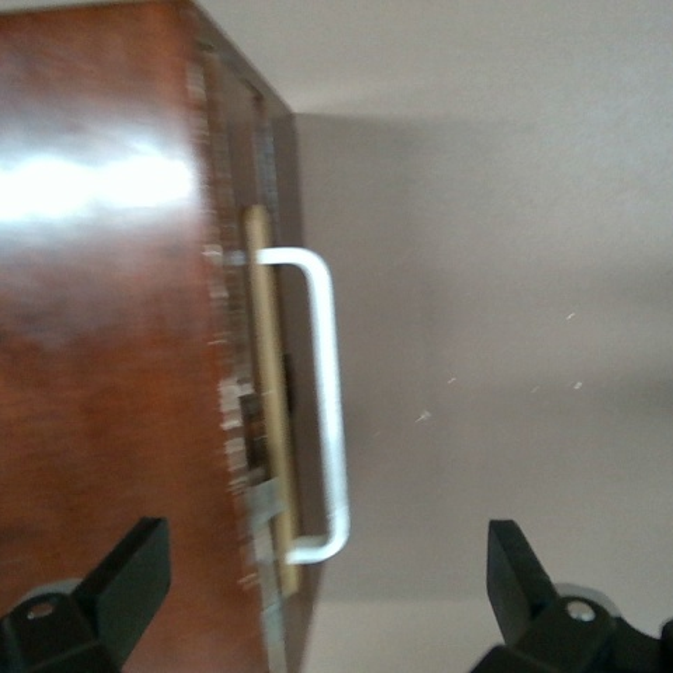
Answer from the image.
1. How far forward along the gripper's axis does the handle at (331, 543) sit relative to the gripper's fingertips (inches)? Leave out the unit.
4.8
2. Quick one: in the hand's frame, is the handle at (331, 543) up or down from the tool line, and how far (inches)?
down 2.2
